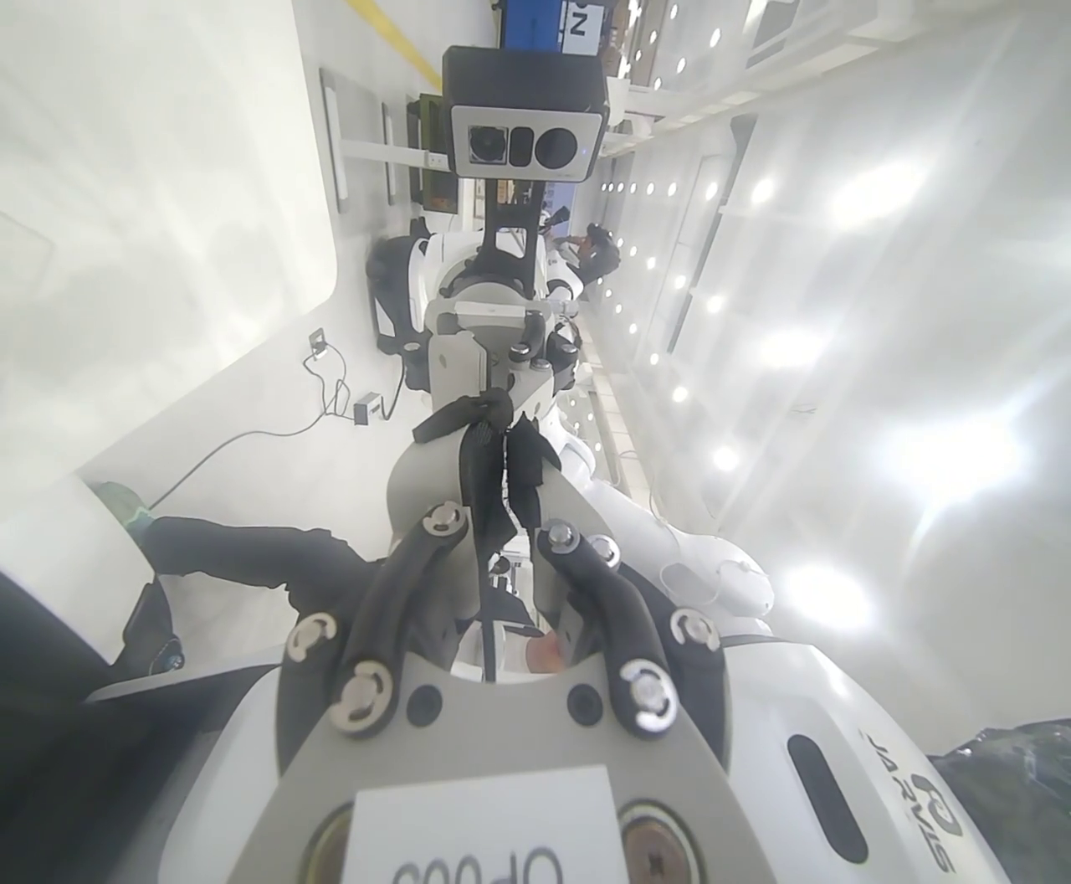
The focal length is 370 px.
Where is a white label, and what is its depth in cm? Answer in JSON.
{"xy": [548, 827], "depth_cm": 4.6}
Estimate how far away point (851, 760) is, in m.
0.285
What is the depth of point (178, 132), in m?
0.263
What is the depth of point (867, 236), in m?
3.629
